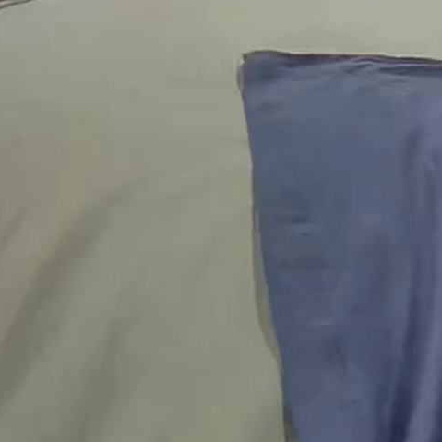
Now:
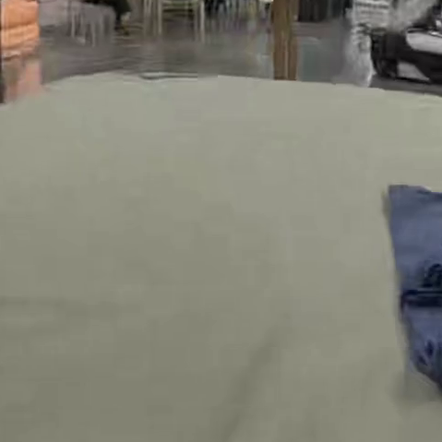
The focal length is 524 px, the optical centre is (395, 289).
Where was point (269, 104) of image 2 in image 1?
[124, 5]
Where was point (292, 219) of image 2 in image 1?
[130, 99]
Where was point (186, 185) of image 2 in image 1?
[17, 90]
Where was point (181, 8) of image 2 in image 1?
out of view
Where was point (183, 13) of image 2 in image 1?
out of view
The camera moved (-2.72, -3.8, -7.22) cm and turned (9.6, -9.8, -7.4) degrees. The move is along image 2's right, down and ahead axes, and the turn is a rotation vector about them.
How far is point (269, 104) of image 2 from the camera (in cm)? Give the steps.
Same point in image 1: (124, 5)
Lens distortion: too large to triangulate
Estimated depth ~ 85.8 cm
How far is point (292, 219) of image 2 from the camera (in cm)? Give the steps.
Same point in image 1: (130, 99)
Lens distortion: too large to triangulate
Estimated depth ~ 46.8 cm
